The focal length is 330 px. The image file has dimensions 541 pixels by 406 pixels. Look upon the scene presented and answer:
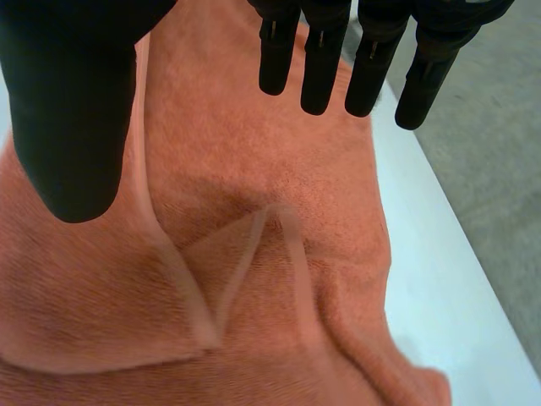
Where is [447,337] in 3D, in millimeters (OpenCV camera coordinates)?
(202, 153, 370)

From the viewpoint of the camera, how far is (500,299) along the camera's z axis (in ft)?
1.712

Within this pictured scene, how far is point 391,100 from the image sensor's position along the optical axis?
0.694 meters

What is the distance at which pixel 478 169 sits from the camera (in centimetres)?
57.5

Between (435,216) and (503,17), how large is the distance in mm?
380

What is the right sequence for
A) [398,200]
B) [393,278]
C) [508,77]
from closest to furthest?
[393,278] < [398,200] < [508,77]

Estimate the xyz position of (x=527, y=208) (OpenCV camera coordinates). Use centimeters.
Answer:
(40.3, 1.3, 51.1)

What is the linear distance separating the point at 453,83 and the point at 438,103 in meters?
0.043

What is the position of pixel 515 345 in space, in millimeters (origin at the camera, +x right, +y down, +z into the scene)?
(357, 209, 476)

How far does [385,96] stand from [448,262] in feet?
1.223

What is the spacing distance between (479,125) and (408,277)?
36.8 cm

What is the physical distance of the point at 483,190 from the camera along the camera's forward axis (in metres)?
0.564

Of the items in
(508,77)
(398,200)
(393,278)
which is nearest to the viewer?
(393,278)

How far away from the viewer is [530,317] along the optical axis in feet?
1.610

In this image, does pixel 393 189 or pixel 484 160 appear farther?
pixel 484 160

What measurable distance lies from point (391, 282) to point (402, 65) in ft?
1.818

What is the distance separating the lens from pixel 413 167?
57.3cm

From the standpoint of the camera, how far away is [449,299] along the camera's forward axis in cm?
41.4

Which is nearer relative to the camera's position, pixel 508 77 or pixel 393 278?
pixel 393 278

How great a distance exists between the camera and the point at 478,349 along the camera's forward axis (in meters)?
0.400

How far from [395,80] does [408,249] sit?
47.0cm

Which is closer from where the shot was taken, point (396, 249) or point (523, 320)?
point (396, 249)

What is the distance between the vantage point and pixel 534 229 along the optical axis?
1.645 ft
